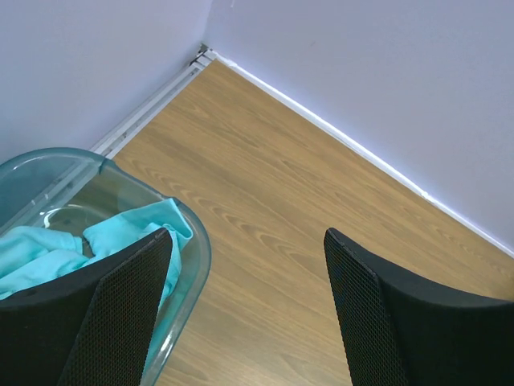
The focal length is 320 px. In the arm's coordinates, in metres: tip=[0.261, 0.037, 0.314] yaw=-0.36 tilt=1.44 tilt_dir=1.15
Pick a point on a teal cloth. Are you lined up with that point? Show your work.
Teal cloth: at (36, 255)
Where the gripper would land if it went straight down: (170, 318)
Gap right in the image ~ -0.148 m
Gap up in the image ~ 0.064 m
Image right, in the arm's axes = (cos(yaw), sin(yaw)) = (cos(-0.36), sin(-0.36)) = (0.936, -0.352)
Image up, in the arm's axes = (-sin(yaw), cos(yaw)) = (0.352, 0.936)
Move = gap right * image right + gap up * image up = -0.148 * (0.936, -0.352) + 0.064 * (0.352, 0.936) = (-0.116, 0.112) m
Goal = tip + move = (0.261, 0.037) + (-0.116, 0.112) = (0.145, 0.149) m
Distance to move = sqrt((-0.116)**2 + 0.112**2) = 0.161 m
Lined up (within 0.02 m)? 0.161 >= 0.02, so no
